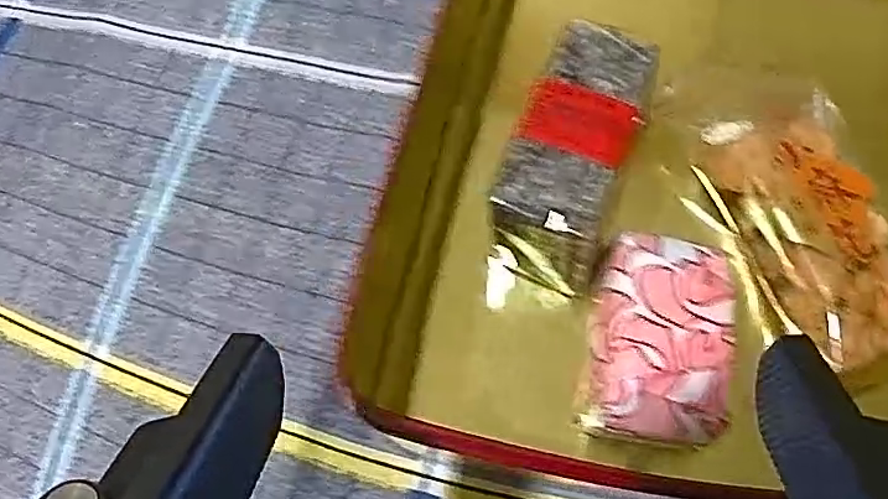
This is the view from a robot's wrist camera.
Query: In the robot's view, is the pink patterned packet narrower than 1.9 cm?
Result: no
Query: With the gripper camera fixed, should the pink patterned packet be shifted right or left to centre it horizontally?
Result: left
